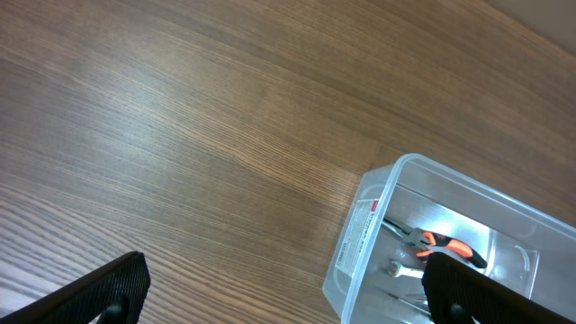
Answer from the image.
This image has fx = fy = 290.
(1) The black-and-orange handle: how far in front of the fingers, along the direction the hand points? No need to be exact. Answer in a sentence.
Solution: For the fingertips to be even with the black-and-orange handle, the arm must advance 0.22 m.
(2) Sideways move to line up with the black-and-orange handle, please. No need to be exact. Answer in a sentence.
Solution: In the left-right direction, the black-and-orange handle is displaced from the claw by 0.19 m right.
